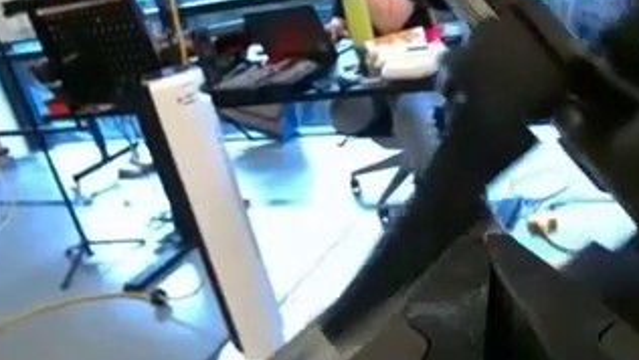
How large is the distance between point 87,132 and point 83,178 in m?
0.263

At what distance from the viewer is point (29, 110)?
3784mm

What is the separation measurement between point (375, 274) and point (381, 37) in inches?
77.78

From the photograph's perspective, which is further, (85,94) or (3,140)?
(3,140)

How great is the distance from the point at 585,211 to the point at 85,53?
1.770 m

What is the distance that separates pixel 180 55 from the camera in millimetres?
2066

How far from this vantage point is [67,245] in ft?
10.286

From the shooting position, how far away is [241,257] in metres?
1.902

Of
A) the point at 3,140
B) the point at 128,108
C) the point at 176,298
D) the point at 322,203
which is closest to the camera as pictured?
the point at 128,108

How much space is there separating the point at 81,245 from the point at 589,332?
10.330ft

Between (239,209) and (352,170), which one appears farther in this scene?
(352,170)

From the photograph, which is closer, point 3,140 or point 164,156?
point 164,156

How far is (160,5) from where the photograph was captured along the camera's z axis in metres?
3.682

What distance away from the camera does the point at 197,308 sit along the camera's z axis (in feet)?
7.801

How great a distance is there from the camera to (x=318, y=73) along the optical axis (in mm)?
1952

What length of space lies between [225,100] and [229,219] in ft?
1.139

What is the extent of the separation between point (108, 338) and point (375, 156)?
138.0 centimetres

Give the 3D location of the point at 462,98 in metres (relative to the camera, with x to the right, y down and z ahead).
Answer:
(0.033, -0.019, 0.146)

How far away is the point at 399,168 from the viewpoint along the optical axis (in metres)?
2.834

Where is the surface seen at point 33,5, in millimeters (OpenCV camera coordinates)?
(-884, -554, 2195)

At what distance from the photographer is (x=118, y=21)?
201.2 centimetres

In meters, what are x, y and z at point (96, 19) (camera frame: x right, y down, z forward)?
(-0.652, -0.482, 2.055)

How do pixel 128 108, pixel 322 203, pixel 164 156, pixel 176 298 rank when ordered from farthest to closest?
1. pixel 322 203
2. pixel 176 298
3. pixel 128 108
4. pixel 164 156
